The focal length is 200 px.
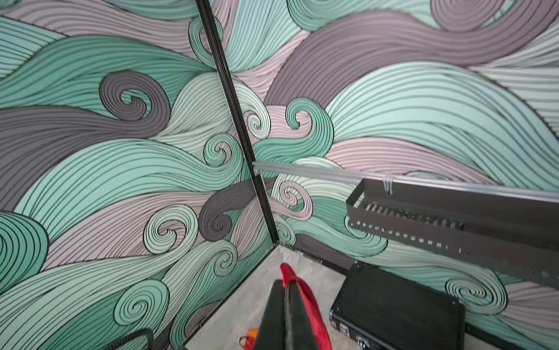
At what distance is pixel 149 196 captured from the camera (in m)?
0.628

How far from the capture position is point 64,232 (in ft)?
1.636

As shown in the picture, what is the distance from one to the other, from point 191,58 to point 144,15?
0.482 ft

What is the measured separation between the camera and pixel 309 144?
65.4 centimetres

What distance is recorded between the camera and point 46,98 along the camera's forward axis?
454 millimetres

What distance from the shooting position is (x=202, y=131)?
727mm

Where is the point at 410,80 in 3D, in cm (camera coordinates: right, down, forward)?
(26.9, -18.0, 41.8)

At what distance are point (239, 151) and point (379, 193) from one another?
552 mm

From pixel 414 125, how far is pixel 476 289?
423 millimetres

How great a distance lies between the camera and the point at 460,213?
43.1cm

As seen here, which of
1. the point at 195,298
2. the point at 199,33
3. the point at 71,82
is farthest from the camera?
the point at 195,298

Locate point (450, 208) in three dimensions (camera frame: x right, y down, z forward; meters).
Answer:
(0.371, 0.067, 0.441)

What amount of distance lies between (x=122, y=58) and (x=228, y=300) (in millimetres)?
816

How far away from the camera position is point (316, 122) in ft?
1.983

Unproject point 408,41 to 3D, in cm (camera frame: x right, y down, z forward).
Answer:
(25.1, -24.1, 39.4)

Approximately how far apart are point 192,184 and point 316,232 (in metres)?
0.492

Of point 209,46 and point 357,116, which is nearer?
point 357,116

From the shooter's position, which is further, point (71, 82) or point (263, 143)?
point (263, 143)

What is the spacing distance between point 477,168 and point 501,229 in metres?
0.115

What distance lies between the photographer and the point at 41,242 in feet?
1.549

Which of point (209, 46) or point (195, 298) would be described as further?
point (195, 298)

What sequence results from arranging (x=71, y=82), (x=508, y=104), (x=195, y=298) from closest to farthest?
(x=508, y=104)
(x=71, y=82)
(x=195, y=298)

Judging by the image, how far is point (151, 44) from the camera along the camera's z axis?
1.915 feet
